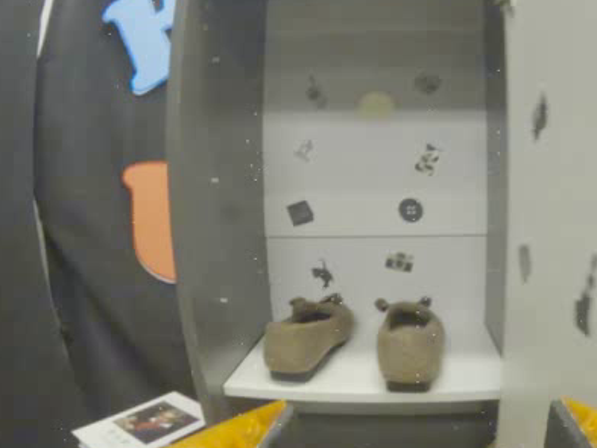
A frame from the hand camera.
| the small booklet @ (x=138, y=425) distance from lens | 32.0 in |
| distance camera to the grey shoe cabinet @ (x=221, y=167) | 25.1 in |
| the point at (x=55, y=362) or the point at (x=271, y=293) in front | the point at (x=271, y=293) |
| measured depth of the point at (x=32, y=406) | 39.5 in |
